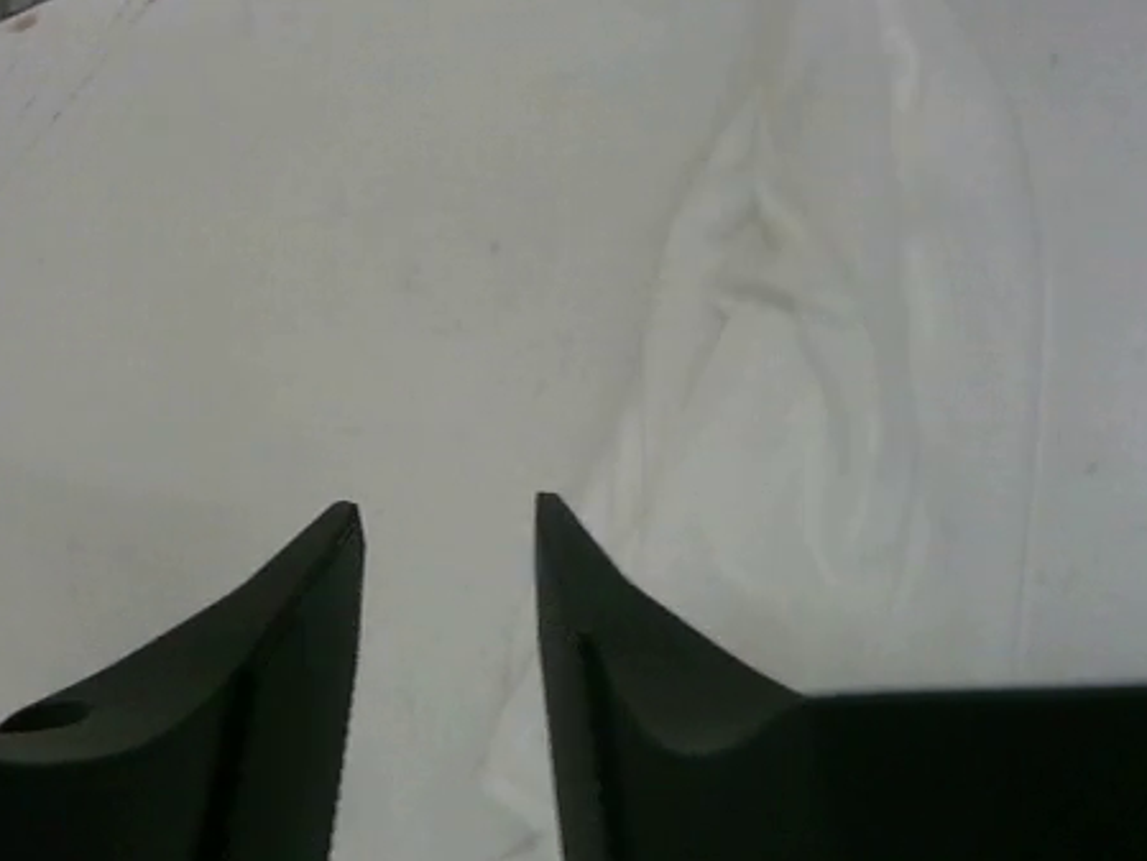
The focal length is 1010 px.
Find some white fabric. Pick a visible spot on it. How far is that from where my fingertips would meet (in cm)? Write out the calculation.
Where the fingertips would meet: pixel (445, 520), depth ≈ 14.9 cm
White fabric: pixel (813, 476), depth ≈ 30.0 cm
Forward = object depth - fingertip depth = 30.0 - 14.9 = 15.1 cm
Right of the fingertips ≈ 10.5 cm
Down from the fingertips ≈ 0.7 cm
Distance = sqrt(forward^2 + right^2 + down^2) = sqrt(15.1^2 + 10.5^2 + 0.7^2) = 18.4 cm
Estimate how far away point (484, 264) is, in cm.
39.0
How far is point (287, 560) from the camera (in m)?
0.120
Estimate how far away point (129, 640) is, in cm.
48.8
